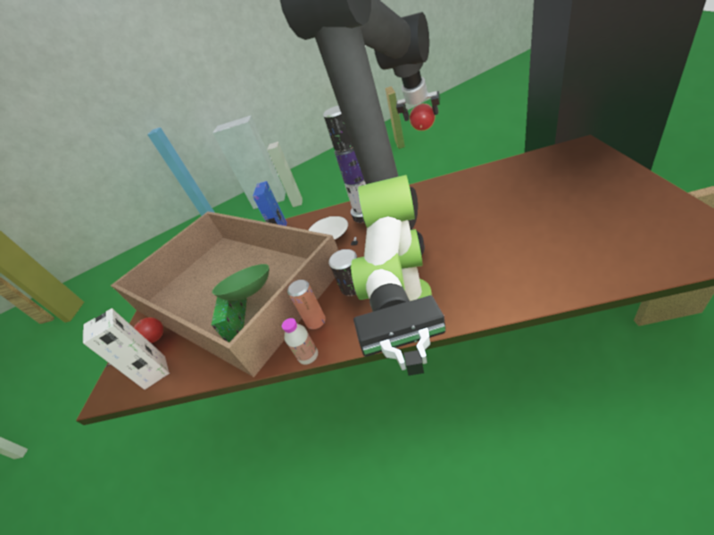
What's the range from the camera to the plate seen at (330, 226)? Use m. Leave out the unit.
1.2
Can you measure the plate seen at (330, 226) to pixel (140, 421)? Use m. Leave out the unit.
1.4
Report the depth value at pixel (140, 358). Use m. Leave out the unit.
0.8
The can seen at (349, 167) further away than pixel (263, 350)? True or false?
True.
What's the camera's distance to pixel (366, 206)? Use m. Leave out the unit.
0.6
